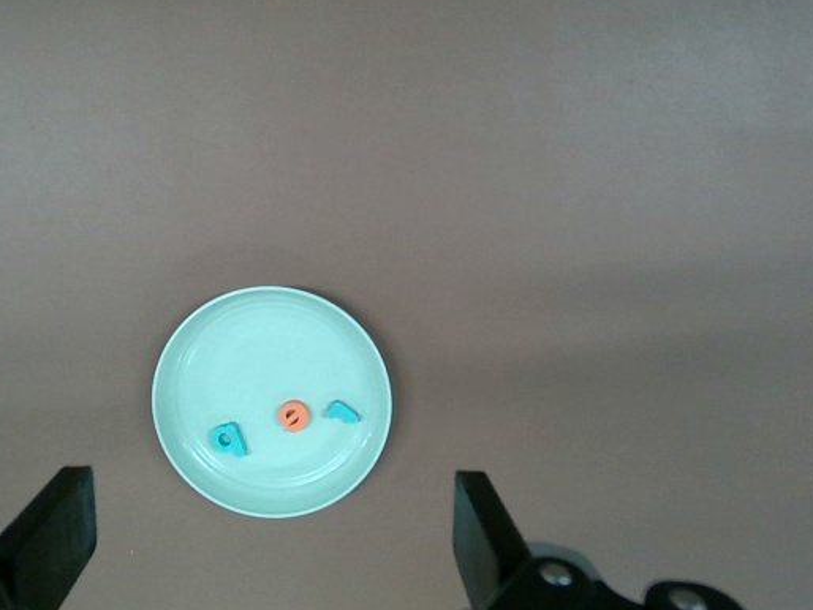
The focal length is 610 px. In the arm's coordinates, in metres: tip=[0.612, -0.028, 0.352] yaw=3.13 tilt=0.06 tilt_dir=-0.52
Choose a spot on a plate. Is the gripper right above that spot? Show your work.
Plate: pixel (261, 350)
Spot straight below the gripper: (324, 299)
Gap right in the picture ≈ -0.053 m
Gap up in the picture ≈ -0.045 m
Picture right, in the arm's axes = (cos(yaw), sin(yaw)) = (cos(3.13), sin(3.13)) = (-1.000, 0.012)
Picture up, in the arm's axes = (-sin(yaw), cos(yaw)) = (-0.012, -1.000)
Move = gap right · picture right + gap up · picture up = -0.053 · (-1.000, 0.012) + (-0.045) · (-0.012, -1.000) = (0.054, 0.044) m
Goal = tip + move = (0.612, -0.028) + (0.054, 0.044) = (0.666, 0.016) m
Length of the move = √(0.054² + 0.044²) = 0.070 m
Lined up (within 0.02 m)? 0.070 ≥ 0.02, so no
